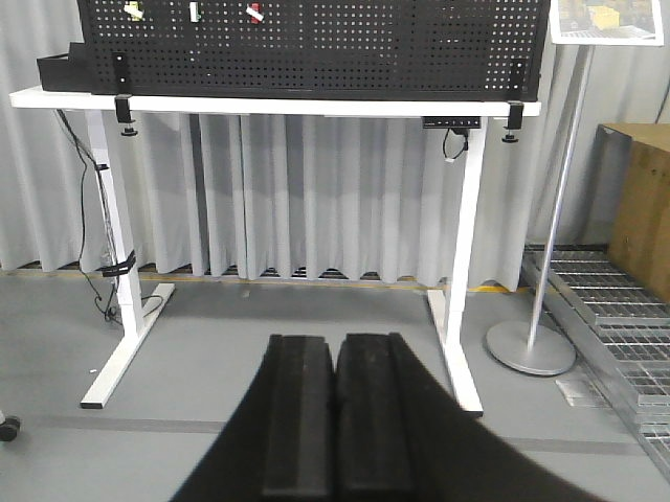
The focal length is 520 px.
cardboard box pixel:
639,209
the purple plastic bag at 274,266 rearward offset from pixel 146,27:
no purple plastic bag in view
